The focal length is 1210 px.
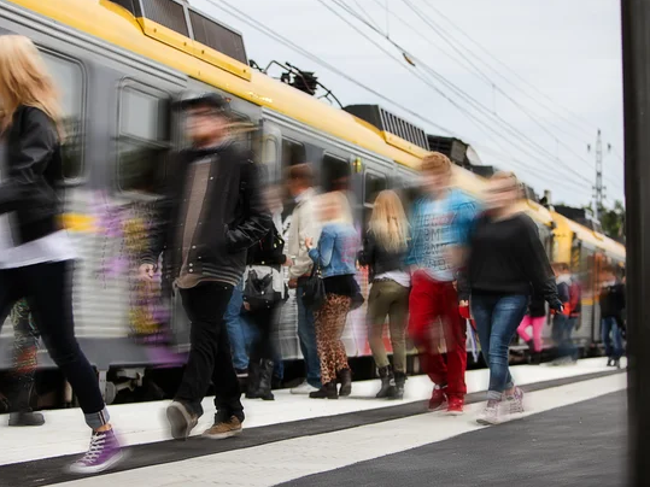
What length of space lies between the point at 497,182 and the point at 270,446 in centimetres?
286

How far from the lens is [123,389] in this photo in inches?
432

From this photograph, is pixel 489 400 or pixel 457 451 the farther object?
pixel 489 400

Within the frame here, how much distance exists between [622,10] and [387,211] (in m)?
7.09

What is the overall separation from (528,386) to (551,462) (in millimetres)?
6610

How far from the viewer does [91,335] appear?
8553 millimetres

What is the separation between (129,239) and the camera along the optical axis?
907 cm

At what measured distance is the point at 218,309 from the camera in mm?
6729

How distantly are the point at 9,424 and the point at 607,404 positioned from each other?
504 cm

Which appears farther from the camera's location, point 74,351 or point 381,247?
point 381,247

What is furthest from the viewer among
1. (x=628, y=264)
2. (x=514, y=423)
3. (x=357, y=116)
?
(x=357, y=116)

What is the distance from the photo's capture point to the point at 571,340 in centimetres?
2027

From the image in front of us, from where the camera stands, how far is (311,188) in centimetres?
1029

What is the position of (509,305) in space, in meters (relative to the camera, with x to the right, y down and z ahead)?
(1.29, 0.43, 8.42)

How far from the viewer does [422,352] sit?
9084mm

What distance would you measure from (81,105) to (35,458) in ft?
10.7

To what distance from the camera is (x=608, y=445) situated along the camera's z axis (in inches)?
274

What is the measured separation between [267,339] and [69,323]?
4444 mm

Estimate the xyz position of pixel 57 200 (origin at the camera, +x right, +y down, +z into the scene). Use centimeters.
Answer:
(-118, -19, 532)

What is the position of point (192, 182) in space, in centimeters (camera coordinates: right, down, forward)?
(-74, -34, 669)

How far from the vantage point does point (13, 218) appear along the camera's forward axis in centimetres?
518

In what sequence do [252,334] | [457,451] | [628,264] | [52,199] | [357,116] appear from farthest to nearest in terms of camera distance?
[357,116] → [252,334] → [457,451] → [52,199] → [628,264]

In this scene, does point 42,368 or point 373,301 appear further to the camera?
point 373,301
